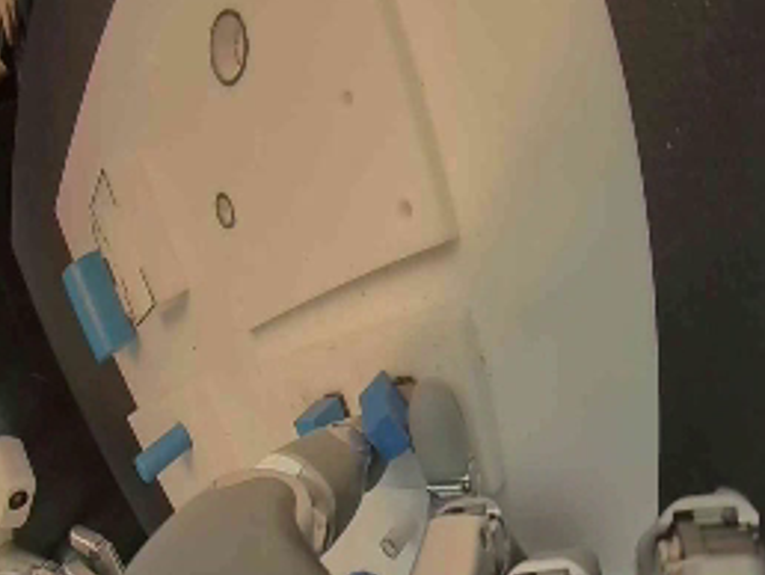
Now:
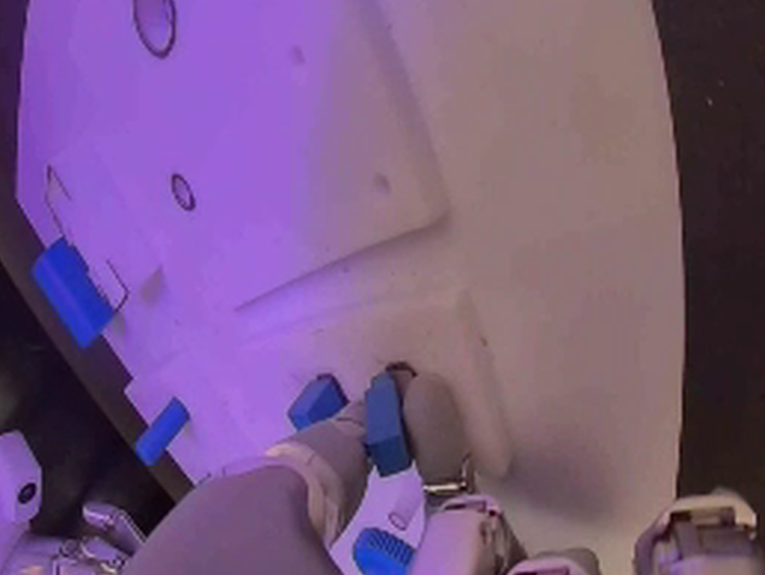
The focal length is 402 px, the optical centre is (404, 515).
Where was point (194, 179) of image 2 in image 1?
[237, 199]
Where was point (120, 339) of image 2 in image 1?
[131, 363]
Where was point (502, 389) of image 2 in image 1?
[496, 409]
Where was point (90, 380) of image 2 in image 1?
[91, 411]
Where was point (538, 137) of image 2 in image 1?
[534, 177]
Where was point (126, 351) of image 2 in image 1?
[135, 376]
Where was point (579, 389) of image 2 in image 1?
[566, 405]
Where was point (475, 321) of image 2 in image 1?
[475, 341]
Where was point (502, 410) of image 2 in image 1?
[495, 431]
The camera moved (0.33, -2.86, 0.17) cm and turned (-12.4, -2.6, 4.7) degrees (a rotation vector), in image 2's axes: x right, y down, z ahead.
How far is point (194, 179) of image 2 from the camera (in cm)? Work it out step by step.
In image 1: (237, 199)
Lens distortion: too large to triangulate
Depth by eye ≈ 11.2 cm
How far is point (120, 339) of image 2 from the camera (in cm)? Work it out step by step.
In image 1: (131, 363)
Lens distortion: too large to triangulate
Depth by eye ≈ 25.2 cm
